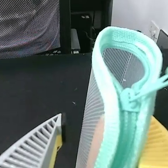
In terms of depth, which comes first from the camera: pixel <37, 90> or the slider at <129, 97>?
the slider at <129, 97>
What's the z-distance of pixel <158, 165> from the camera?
about 87mm
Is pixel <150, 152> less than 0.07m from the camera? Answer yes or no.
no
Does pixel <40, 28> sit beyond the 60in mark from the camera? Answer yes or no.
no
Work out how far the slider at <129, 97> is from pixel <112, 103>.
about 9mm
